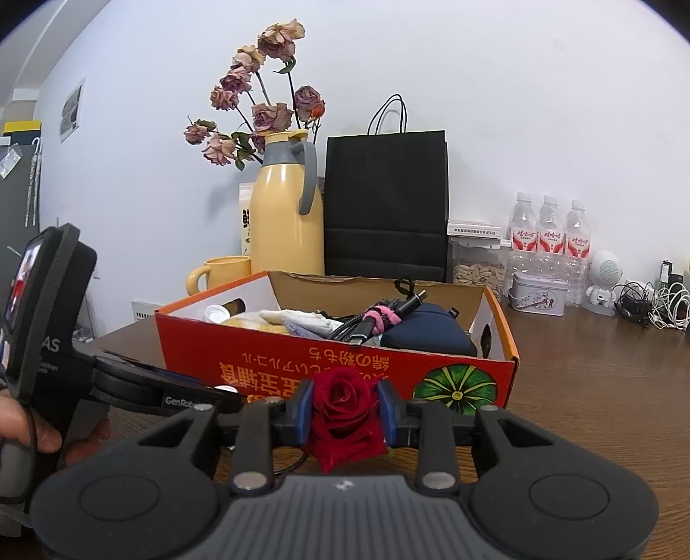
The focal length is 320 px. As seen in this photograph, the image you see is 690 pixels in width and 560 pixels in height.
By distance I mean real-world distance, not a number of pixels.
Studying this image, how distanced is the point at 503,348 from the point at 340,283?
0.900 ft

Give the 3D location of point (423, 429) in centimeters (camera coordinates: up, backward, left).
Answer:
(-3.2, -8.1, -2.1)

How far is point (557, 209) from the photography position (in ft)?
1.83

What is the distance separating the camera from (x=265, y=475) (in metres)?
0.06

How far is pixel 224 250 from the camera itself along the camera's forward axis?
0.92 meters

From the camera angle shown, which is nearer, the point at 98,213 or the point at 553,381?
the point at 553,381

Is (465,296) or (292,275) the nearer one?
(465,296)

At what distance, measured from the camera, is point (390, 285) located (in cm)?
43.5

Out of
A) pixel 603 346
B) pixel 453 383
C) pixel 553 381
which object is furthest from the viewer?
pixel 603 346

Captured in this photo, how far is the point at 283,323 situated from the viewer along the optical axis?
1.033 ft

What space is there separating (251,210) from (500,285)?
0.48 metres

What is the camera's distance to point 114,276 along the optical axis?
120.7cm

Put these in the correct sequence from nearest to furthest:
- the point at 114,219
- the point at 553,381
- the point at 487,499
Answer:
1. the point at 487,499
2. the point at 553,381
3. the point at 114,219

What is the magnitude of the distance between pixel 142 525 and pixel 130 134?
1477mm

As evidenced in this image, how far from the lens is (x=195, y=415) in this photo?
0.08 m

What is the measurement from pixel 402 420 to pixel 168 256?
1.16m

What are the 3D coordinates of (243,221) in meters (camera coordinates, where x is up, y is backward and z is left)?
(0.192, -0.645, 0.221)

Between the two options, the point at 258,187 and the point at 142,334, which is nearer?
the point at 142,334

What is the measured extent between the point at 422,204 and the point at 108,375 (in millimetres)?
567

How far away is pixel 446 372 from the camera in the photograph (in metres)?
0.20

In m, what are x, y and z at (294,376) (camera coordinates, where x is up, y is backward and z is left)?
(-0.051, -0.247, 0.040)

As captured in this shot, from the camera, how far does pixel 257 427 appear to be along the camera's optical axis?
7.8 cm

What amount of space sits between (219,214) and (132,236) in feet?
1.74
